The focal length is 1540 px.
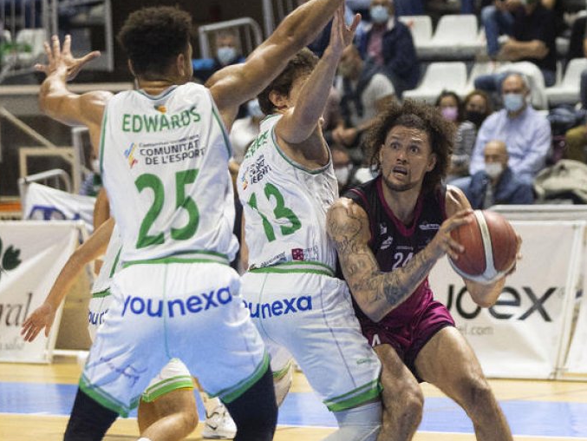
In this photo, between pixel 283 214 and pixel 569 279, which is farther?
pixel 569 279

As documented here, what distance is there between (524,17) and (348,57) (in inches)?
74.6

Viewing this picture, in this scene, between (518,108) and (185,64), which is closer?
(185,64)

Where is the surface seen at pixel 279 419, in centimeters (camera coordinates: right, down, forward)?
(-9, 125, 971)

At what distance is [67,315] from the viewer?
13.5 metres

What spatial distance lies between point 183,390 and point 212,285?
6.06 ft

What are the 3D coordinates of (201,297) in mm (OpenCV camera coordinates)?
(-292, 244, 4925)

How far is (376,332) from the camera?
5.99 m

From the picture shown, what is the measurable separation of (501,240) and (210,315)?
1183 mm

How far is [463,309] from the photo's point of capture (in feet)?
38.2

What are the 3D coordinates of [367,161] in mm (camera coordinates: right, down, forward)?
(354, -285, 7387)

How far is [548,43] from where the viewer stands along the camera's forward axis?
52.6ft

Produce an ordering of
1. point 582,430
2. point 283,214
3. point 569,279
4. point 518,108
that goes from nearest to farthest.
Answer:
point 283,214
point 582,430
point 569,279
point 518,108

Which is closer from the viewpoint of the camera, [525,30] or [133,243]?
[133,243]

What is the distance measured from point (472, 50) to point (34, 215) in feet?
17.9

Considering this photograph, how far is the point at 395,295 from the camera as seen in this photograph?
5621 millimetres

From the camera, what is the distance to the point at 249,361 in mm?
4991

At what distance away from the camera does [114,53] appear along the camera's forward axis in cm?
2205

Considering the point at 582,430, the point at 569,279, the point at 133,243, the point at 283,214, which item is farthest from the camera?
the point at 569,279

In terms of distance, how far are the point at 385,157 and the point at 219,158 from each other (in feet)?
3.47

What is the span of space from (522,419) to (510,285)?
2.34 m

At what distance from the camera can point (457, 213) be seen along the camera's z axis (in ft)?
18.6

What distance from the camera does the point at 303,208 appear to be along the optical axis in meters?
6.09
